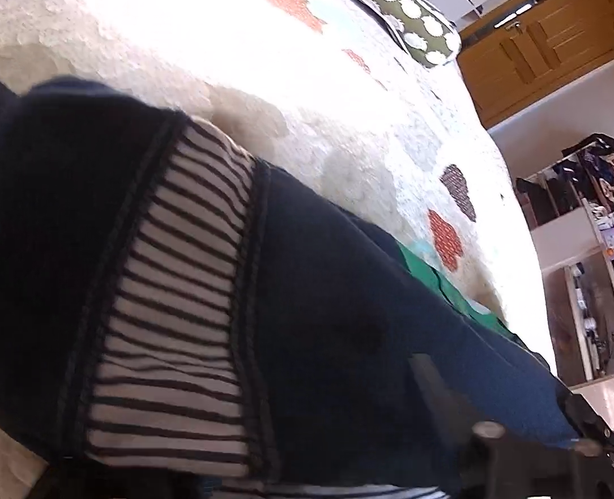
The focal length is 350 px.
range to the quilt at <229, 59> (metres):
0.217
Euclidean distance the quilt at <229, 59> to the surface at <362, 124> (metres):
0.129
lens-to-surface at <587, 51> distance (metres):
1.867
